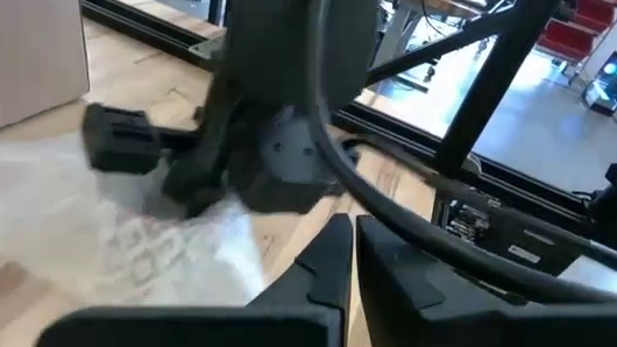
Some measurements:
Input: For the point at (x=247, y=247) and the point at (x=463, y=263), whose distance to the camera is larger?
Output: point at (x=247, y=247)
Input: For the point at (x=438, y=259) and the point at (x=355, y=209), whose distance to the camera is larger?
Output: point at (x=355, y=209)
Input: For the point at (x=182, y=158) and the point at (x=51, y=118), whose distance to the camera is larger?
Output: point at (x=51, y=118)
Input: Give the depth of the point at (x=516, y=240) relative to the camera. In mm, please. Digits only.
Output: 549
